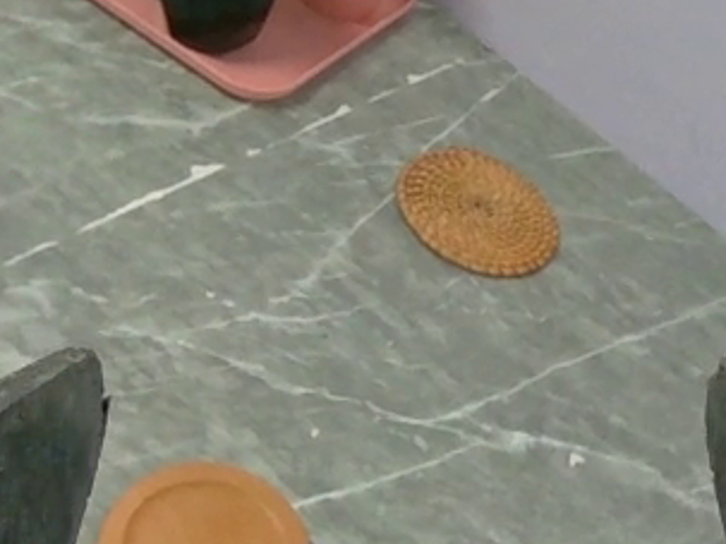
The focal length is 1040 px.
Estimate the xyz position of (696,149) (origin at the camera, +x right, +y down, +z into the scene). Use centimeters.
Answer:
(23.4, -8.6, 71.1)

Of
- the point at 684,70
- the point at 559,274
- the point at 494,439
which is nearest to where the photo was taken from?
the point at 494,439

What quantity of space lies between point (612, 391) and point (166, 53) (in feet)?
1.127

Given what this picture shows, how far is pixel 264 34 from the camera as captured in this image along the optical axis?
69.9 cm

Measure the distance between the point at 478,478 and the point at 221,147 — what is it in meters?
0.247

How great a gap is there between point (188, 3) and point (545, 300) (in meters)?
0.281

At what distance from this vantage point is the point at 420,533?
0.487m

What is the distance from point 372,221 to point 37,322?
203 millimetres

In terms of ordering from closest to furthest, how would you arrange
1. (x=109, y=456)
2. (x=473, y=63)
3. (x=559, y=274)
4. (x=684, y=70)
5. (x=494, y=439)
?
(x=109, y=456), (x=494, y=439), (x=559, y=274), (x=684, y=70), (x=473, y=63)

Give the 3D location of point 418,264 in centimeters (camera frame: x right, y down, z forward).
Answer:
(3.3, -0.4, 60.5)

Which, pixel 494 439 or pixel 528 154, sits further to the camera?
pixel 528 154

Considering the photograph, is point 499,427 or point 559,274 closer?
point 499,427

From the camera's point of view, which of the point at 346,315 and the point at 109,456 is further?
the point at 346,315

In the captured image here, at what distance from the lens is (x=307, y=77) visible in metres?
0.668

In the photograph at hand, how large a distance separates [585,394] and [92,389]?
18.06 inches

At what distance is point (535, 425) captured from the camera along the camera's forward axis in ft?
1.806

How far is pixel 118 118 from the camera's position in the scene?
0.610 metres

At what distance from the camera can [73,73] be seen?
2.048 feet

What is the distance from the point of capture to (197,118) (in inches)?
24.87

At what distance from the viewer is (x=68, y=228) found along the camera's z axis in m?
0.545

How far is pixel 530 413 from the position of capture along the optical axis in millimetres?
555

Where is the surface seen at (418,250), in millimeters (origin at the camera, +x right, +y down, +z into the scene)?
(34, -13, 614)

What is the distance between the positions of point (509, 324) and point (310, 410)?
0.141m
